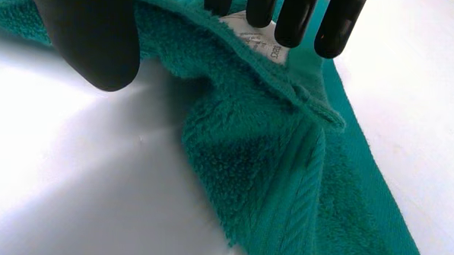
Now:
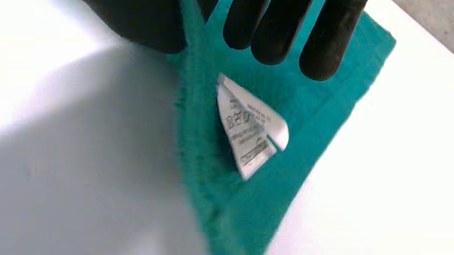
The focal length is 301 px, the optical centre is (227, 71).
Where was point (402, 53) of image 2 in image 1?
out of view
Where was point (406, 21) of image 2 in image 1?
out of view
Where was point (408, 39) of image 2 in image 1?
out of view
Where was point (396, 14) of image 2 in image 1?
out of view
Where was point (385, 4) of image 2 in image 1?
out of view
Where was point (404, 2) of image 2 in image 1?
out of view
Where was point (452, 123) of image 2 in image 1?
out of view
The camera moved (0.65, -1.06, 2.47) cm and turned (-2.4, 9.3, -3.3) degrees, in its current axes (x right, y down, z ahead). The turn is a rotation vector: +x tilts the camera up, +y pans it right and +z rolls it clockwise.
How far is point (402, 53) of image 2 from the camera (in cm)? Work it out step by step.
Match in image 1: out of view, so can't triangulate
Estimated depth ≈ 44.3 cm
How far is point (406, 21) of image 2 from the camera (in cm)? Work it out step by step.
Match in image 1: out of view, so can't triangulate
Estimated depth ≈ 54.4 cm
